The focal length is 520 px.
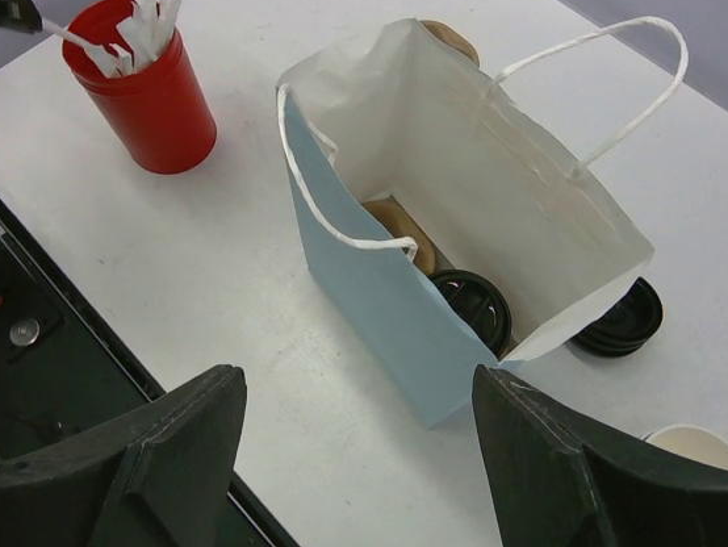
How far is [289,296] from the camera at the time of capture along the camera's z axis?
1.788ft

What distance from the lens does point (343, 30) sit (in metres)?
0.683

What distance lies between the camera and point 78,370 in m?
0.515

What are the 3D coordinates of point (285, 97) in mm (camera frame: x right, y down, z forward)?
(-47, -105, 312)

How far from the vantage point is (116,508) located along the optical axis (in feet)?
0.237

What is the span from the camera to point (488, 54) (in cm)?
66.8

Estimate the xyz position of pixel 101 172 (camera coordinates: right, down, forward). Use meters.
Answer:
(-0.307, -0.118, 0.602)

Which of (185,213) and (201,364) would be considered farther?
(185,213)

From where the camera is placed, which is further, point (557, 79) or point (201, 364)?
point (557, 79)

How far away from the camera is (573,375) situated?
0.514 m

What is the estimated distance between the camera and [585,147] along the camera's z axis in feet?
2.019

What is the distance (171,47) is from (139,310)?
0.858ft

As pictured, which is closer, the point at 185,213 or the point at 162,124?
the point at 162,124

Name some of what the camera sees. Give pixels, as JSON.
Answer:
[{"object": "brown kraft cup", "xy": [400, 230]}]

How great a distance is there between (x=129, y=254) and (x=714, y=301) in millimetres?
630

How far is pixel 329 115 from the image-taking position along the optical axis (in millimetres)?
359

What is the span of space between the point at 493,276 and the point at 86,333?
0.413 m

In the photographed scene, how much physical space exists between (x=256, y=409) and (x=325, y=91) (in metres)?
0.308
